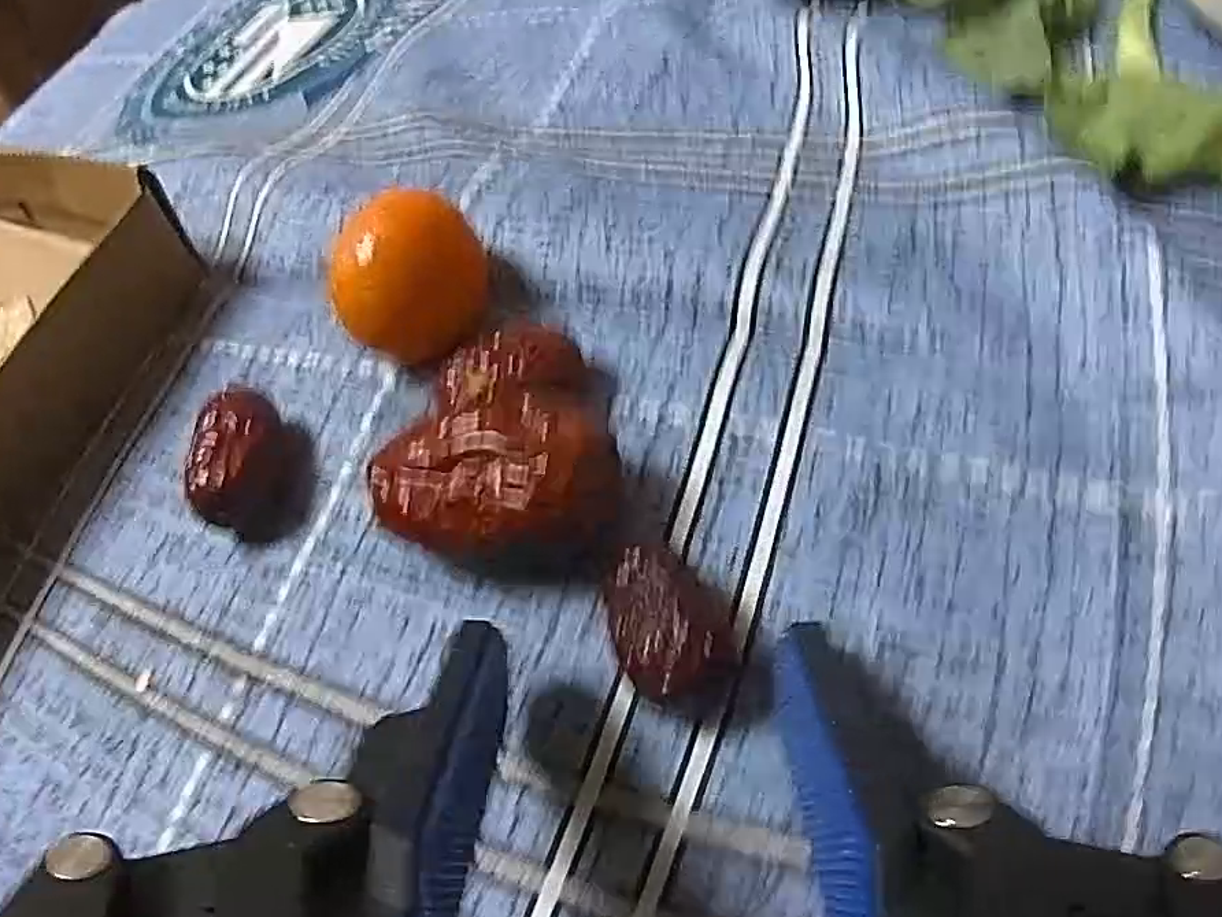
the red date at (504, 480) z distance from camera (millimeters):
127
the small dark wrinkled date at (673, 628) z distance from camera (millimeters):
117
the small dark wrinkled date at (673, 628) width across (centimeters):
1.7
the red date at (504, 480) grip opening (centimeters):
2.6
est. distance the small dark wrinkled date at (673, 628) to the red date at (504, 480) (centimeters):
3.4
